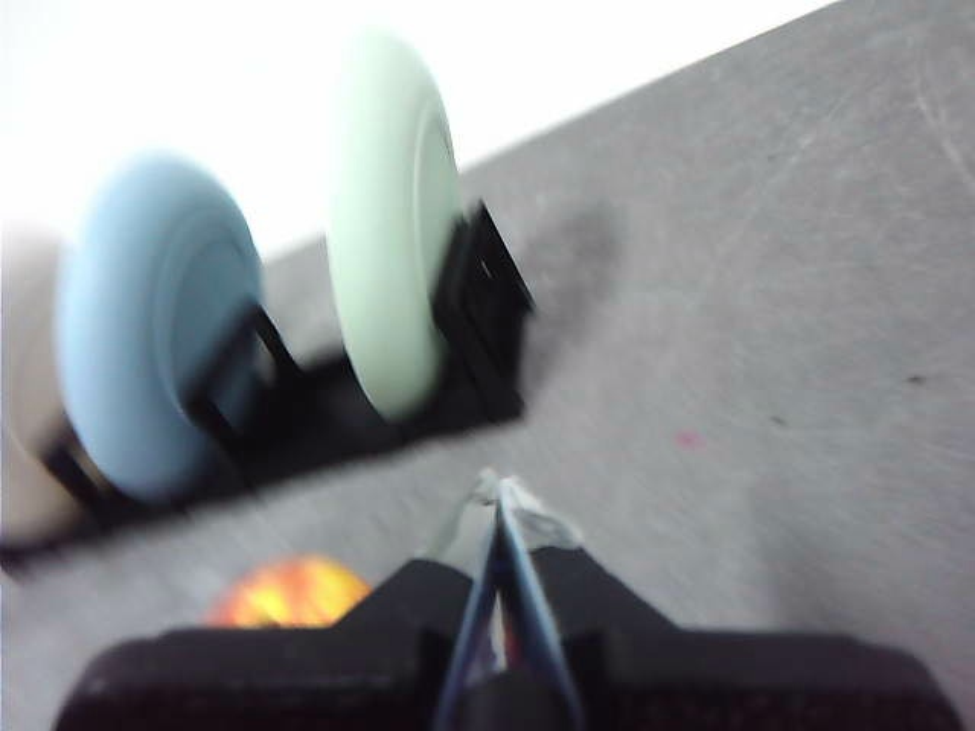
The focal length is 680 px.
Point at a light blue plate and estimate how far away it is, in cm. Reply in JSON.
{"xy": [160, 273], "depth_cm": 35.5}
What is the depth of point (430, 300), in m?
0.332
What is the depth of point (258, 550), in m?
0.378
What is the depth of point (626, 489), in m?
0.292
